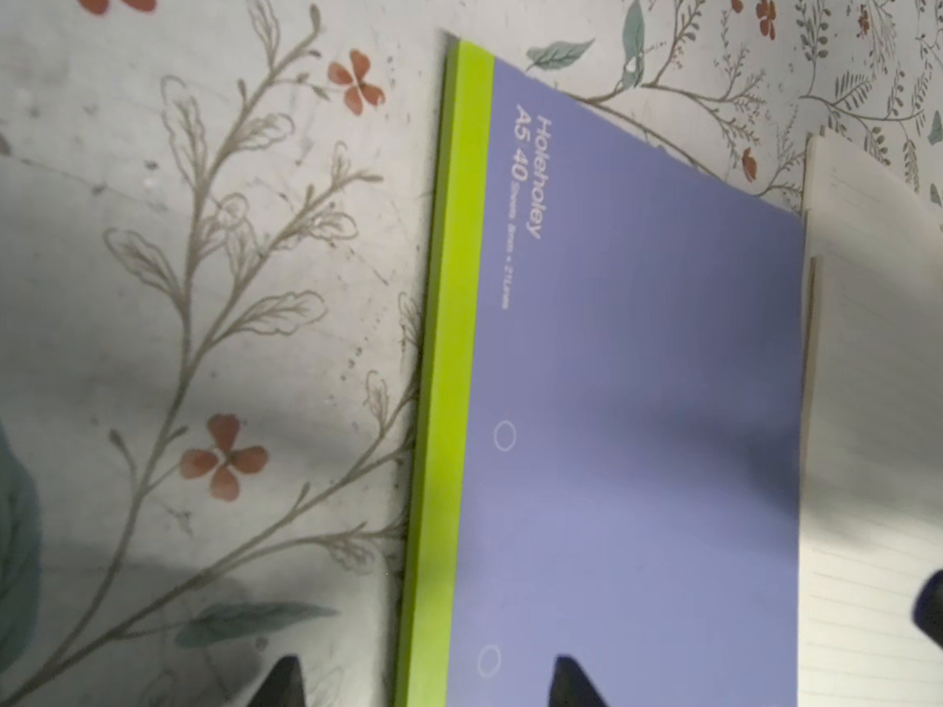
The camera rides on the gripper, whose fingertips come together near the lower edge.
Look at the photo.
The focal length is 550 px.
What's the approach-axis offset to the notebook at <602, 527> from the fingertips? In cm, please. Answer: 5.3 centimeters.
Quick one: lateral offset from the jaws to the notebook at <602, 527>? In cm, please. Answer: Right: 4.8 centimeters.
